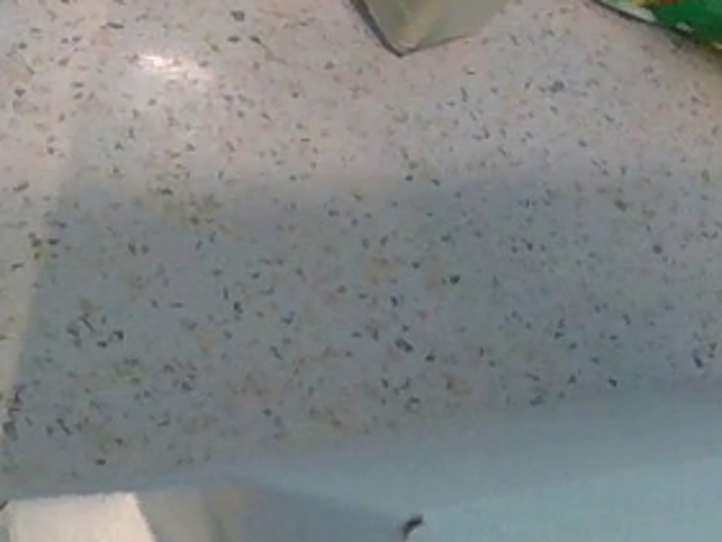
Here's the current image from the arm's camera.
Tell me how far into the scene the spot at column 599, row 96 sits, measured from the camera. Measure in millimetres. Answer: 340
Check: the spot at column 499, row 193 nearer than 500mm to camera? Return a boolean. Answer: true
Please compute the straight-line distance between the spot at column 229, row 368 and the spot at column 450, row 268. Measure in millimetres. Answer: 74
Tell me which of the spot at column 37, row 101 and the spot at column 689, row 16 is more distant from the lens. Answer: spot at column 689, row 16
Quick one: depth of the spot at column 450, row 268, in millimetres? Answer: 275
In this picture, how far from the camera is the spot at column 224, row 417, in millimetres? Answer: 223
